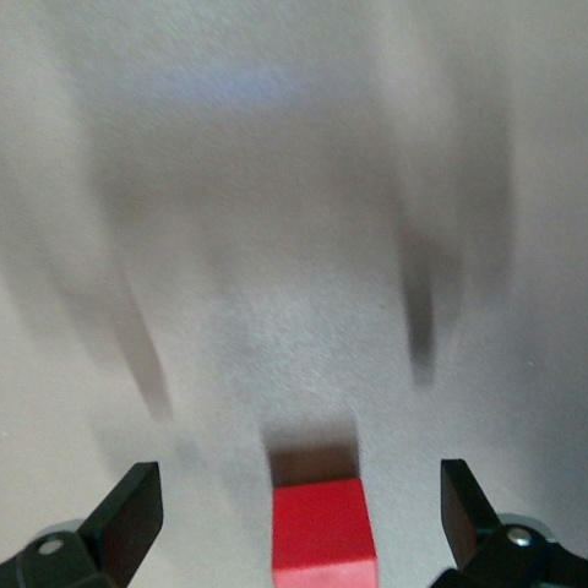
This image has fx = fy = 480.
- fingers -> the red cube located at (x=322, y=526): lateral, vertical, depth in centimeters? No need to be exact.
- 1 cm to the right, 2 cm down and 0 cm back
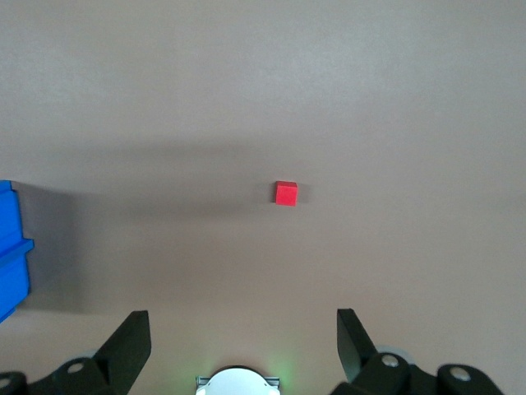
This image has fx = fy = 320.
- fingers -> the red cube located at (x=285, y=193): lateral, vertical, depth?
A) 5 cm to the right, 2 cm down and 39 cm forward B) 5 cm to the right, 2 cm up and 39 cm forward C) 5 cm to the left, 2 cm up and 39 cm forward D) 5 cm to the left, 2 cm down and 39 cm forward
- B
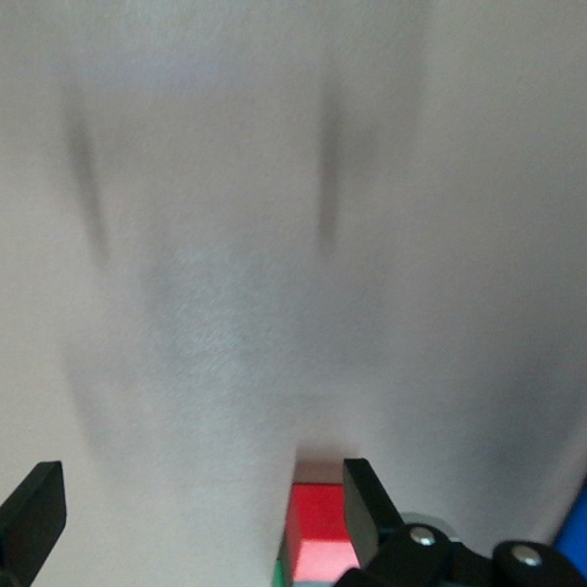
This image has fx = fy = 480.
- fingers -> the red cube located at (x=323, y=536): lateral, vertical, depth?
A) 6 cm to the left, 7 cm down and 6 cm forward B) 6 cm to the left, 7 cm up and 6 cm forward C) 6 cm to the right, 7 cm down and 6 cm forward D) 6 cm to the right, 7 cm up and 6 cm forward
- C
